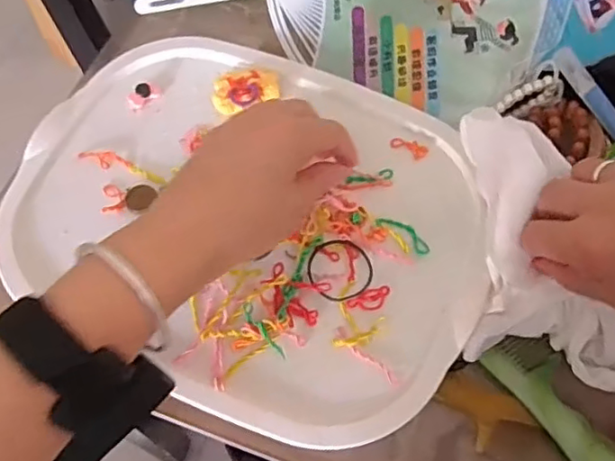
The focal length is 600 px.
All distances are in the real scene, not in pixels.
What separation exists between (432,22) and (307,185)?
18.1 centimetres

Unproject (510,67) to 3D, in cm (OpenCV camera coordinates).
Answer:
(14.2, -11.4, 42.2)

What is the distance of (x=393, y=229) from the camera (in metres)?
0.396

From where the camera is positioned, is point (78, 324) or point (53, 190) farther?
point (53, 190)

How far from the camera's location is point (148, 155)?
0.432 meters

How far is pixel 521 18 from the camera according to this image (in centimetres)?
42.3

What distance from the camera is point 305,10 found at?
1.532ft

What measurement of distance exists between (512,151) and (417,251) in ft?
0.281

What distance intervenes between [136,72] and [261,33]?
0.113m

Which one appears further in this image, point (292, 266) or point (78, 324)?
point (292, 266)

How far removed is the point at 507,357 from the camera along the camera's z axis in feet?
1.239

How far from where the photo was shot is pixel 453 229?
395mm

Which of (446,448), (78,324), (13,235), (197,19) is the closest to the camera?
(78,324)

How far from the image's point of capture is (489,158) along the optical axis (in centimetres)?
36.2

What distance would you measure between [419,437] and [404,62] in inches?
10.34

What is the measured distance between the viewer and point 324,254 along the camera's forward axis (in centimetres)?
39.2

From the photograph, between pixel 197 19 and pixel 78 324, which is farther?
pixel 197 19

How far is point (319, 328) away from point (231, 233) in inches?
4.12

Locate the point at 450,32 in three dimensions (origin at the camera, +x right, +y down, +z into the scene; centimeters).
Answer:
(10.3, -14.2, 43.6)

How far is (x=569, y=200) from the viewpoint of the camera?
1.058 ft

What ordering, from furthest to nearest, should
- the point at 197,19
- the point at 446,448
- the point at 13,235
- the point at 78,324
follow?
1. the point at 197,19
2. the point at 13,235
3. the point at 446,448
4. the point at 78,324

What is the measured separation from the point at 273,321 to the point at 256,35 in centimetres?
26.0

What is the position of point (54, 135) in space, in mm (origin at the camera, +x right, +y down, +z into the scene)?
(-176, -66, 428)
